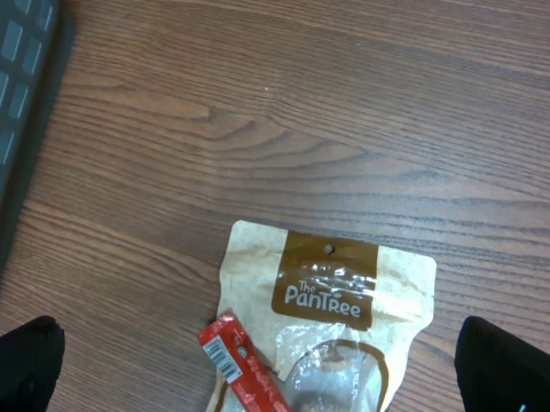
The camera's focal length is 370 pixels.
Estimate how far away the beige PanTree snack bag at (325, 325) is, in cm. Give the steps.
True span ≈ 14.5 cm
Edge pixels: (219, 307), (411, 341)
Span in pixels = sqrt((411 - 219)^2 + (341 - 307)^2) = 195 px
Distance = focal length * true span / span in pixels = 370 * 14.5 / 195 = 27.5 cm
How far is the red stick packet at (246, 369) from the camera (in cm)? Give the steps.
True span ≈ 2.9 cm
Edge pixels: (227, 382), (260, 360)
Span in pixels = sqrt((260 - 227)^2 + (382 - 360)^2) = 40 px
Distance = focal length * true span / span in pixels = 370 * 2.9 / 40 = 26.8 cm
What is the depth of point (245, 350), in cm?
27.4
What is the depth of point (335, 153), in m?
0.296
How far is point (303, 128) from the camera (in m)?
0.301
